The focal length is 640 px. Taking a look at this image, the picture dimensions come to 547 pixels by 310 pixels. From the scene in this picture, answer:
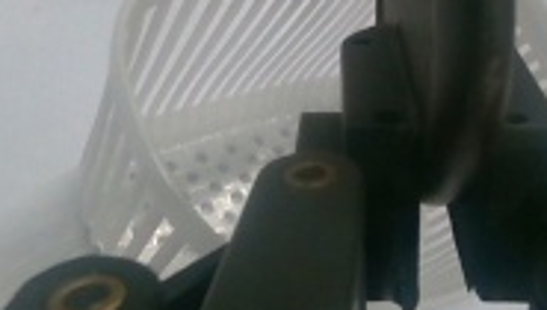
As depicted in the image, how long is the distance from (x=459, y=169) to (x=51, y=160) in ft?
0.52

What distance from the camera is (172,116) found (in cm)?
22.2

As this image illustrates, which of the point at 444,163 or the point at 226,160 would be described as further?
the point at 226,160

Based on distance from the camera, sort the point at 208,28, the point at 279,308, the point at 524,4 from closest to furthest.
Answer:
the point at 279,308 < the point at 208,28 < the point at 524,4

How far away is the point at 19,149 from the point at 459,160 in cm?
16.2

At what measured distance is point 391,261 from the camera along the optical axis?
0.09 metres

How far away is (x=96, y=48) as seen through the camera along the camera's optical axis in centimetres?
23.4

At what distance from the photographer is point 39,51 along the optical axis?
0.740ft

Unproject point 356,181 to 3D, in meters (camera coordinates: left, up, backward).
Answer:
(-0.011, -0.003, -0.082)

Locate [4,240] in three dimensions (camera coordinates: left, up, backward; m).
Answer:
(0.075, -0.024, -0.197)

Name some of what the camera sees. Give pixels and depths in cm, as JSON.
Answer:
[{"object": "basket", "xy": [226, 69], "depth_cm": 20.7}]

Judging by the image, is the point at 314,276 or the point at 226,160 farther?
the point at 226,160

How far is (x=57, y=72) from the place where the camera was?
0.23 meters

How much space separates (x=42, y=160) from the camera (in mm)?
211

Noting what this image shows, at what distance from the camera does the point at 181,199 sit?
0.12 meters

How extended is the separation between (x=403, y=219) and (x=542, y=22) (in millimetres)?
136

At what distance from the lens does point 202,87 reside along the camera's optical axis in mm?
213

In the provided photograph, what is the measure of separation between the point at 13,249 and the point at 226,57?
8.1 cm
